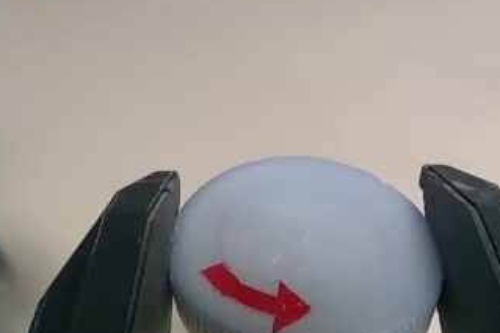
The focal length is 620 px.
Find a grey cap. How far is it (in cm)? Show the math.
Position in the image: (306, 269)
Edge pixels: (172, 250), (439, 294)
Size in the image = √((439 − 172)² + (294 − 250)²) = 271 px
True size ≈ 5.0 cm
Depth = focal length × true size / size in the image = 620 × 5.0 / 271 = 11.4 cm
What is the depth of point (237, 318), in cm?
10.4
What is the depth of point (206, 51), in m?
0.614
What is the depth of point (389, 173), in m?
0.430
